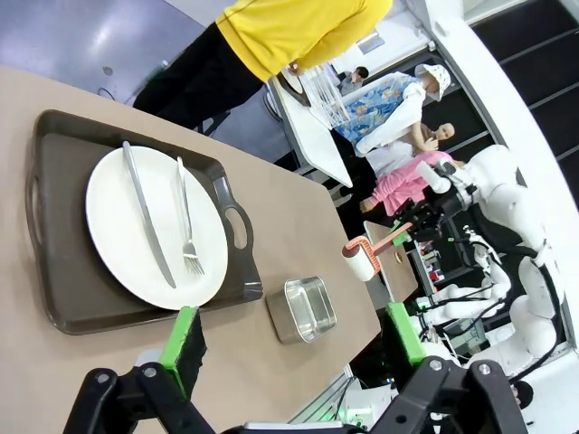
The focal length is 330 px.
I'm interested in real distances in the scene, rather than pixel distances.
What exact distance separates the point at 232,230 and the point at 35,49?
1.582 metres

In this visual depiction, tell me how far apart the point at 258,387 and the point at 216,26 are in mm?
1180

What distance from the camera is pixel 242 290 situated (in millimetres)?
572

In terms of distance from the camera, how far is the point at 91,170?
0.395 metres

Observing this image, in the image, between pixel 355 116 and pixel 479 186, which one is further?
pixel 355 116

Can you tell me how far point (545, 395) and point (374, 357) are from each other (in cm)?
227.3

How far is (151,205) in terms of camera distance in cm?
46.0

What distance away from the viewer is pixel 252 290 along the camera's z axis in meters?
0.578

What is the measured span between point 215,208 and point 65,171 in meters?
0.297

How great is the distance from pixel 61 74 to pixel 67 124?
1.400m

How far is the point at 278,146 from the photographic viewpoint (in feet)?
10.744

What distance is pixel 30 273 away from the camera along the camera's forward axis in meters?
0.273

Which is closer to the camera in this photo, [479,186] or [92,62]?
[479,186]

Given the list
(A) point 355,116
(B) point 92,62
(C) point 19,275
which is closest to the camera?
(C) point 19,275

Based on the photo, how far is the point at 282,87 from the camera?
145.1 centimetres

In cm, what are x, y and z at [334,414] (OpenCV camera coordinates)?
(14.2, 59.7, 89.3)

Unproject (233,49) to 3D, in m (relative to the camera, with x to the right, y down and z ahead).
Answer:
(-0.189, -0.600, 1.023)

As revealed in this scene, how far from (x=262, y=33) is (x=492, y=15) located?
373.2cm

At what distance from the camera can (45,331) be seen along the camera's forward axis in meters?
0.263

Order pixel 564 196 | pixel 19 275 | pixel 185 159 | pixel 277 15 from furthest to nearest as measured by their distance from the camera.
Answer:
pixel 564 196
pixel 277 15
pixel 185 159
pixel 19 275

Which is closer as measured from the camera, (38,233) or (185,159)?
(38,233)

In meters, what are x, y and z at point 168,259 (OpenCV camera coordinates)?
(-0.173, 0.053, 0.451)

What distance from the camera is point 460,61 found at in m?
3.153
